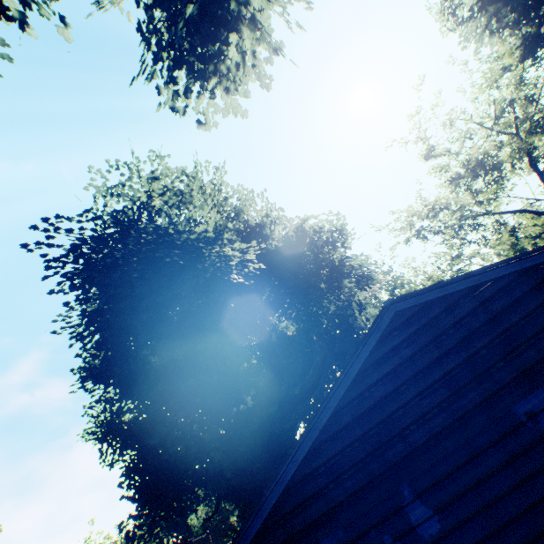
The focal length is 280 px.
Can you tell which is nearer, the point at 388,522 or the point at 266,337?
the point at 388,522

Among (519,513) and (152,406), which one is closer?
(519,513)

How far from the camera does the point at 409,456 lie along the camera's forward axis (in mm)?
4544

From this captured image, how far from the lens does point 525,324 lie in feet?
15.2

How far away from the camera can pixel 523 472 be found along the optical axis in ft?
12.9

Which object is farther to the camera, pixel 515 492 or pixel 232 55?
pixel 232 55

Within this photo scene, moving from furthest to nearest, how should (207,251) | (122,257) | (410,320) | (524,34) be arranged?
(524,34) → (207,251) → (122,257) → (410,320)

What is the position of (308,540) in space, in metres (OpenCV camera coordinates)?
(0.59, 4.40, 4.64)

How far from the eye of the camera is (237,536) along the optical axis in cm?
457

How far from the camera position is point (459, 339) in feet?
16.2

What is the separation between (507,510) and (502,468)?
480 millimetres

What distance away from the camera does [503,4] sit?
73.6 ft

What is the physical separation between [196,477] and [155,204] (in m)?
16.9

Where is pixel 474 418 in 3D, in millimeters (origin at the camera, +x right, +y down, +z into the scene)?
(3167, 2287, 4402)

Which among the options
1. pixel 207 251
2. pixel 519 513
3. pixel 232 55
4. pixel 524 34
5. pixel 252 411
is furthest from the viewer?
pixel 524 34

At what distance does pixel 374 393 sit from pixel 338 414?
78cm

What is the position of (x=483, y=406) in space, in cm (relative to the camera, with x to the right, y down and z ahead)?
(332, 212, 442)

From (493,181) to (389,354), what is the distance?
84.5 ft

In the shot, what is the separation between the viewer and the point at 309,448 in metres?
4.77

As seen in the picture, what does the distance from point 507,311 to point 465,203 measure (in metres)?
26.7

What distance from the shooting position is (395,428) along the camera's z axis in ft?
15.7

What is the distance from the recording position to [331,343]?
2685 cm

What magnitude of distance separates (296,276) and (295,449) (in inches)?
559
